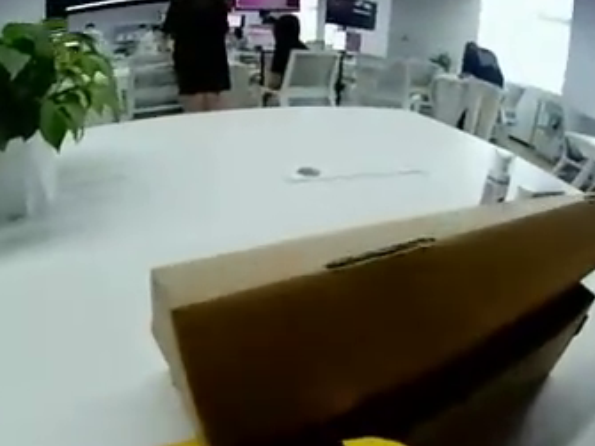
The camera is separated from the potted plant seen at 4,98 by 351 millimetres.
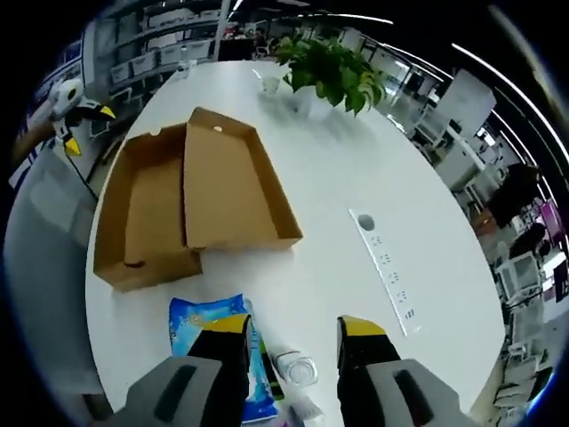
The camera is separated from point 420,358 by 244 millimetres.
